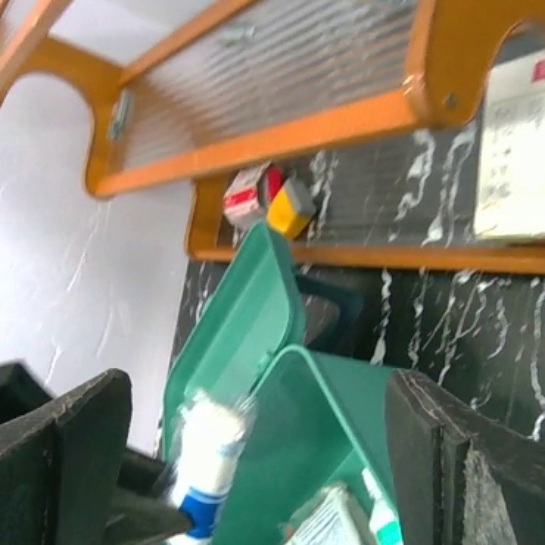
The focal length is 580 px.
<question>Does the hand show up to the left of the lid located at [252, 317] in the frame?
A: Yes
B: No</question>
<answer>B</answer>
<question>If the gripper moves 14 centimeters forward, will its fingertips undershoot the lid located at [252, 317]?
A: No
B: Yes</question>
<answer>B</answer>
